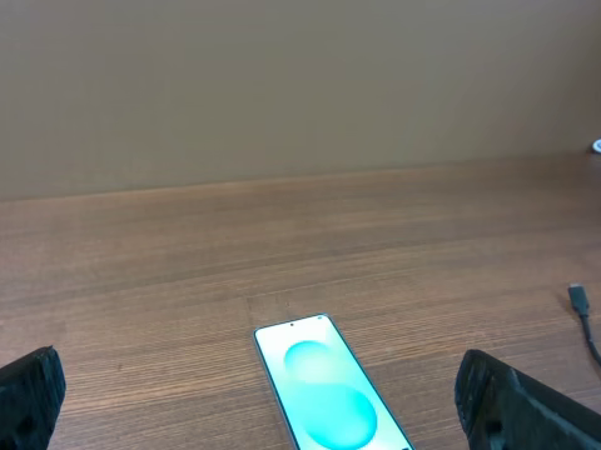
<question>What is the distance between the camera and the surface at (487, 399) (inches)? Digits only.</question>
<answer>3.4</answer>
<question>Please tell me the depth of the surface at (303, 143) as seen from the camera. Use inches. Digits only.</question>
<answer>25.0</answer>
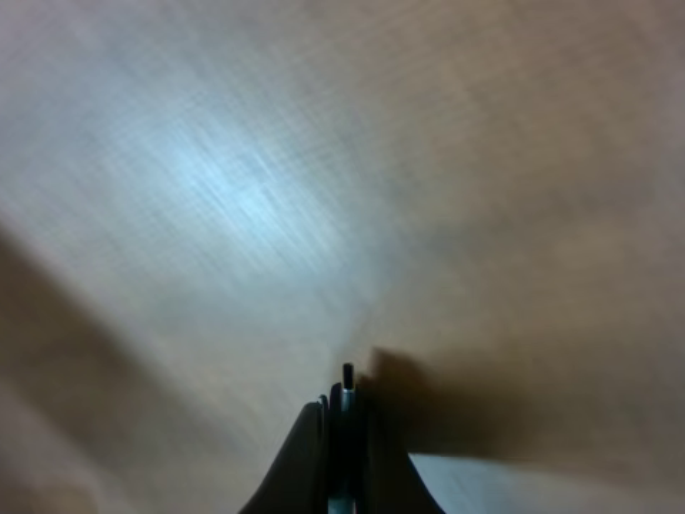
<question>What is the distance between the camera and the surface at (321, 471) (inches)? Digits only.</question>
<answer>2.6</answer>
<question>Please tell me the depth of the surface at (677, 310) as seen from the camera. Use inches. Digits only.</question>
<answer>2.7</answer>
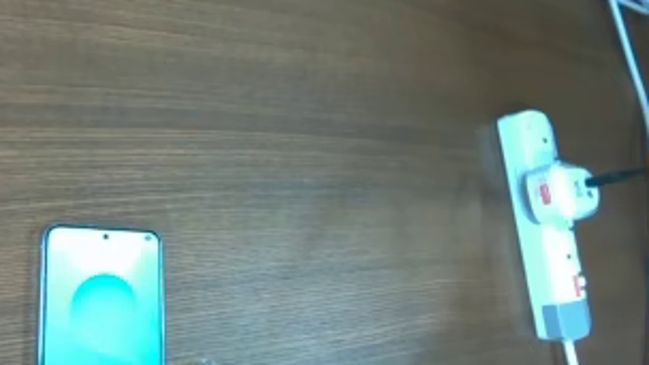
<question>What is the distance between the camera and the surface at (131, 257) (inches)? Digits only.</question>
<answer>15.0</answer>
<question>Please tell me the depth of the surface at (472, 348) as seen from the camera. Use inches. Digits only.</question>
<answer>22.7</answer>
